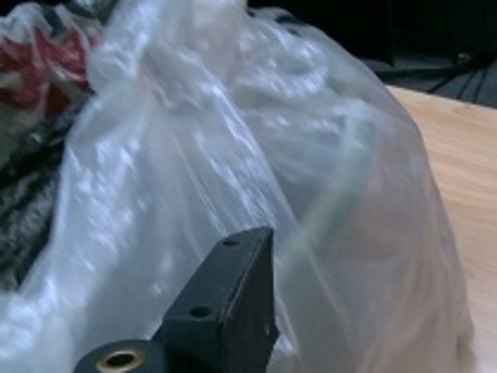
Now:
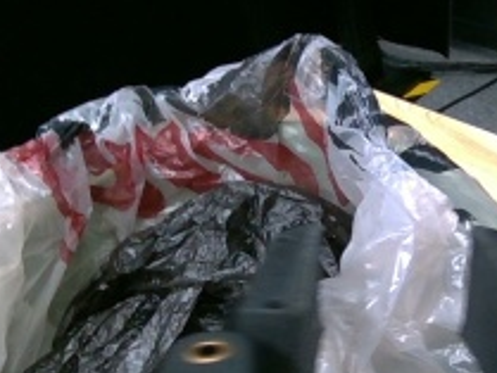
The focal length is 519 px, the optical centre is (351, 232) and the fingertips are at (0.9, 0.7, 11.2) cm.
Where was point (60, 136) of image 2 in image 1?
out of view
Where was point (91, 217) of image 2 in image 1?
out of view
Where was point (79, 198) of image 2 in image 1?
out of view
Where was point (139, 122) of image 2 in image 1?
[38, 24]
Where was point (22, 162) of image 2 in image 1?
out of view
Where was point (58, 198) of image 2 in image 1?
out of view
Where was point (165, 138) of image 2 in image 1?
[68, 47]
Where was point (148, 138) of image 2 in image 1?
[52, 45]
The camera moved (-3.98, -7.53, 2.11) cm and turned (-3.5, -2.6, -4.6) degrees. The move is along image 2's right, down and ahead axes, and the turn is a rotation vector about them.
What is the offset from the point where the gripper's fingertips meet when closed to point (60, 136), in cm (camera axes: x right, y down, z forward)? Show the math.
In image 1: out of view, so can't triangulate
Depth ≈ 19.1 cm
Right of the camera = (x - centre x) · depth / focal length = (60 - 351) · 19.1 / 519 = -10.7 cm
Down from the camera = (y - centre y) · depth / focal length = (136 - 232) · 19.1 / 519 = -3.5 cm
From the fingertips = (right, down, depth) - fingertips = (-10.7, -3.5, 19.1) - (0.9, 0.7, 11.2) = (-11.6, -4.2, 7.9) cm
Between the fingers? no
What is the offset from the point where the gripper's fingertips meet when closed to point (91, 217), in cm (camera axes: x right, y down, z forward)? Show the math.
In image 1: out of view, so can't triangulate
Depth ≈ 21.0 cm
Right of the camera = (x - centre x) · depth / focal length = (91 - 351) · 21.0 / 519 = -10.5 cm
Down from the camera = (y - centre y) · depth / focal length = (217 - 232) · 21.0 / 519 = -0.6 cm
From the fingertips = (right, down, depth) - fingertips = (-10.5, -0.6, 21.0) - (0.9, 0.7, 11.2) = (-11.4, -1.3, 9.8) cm
Between the fingers? no
